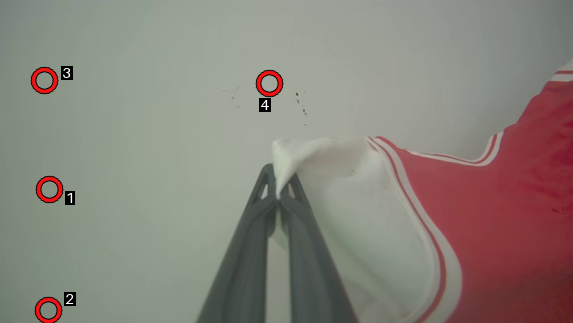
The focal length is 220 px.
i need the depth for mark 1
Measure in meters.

0.289 m

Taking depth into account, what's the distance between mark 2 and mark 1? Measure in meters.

0.169 m

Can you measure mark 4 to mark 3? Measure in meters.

0.321 m

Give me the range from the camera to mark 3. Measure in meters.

0.290 m

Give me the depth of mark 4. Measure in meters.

0.352 m

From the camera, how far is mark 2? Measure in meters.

0.274 m

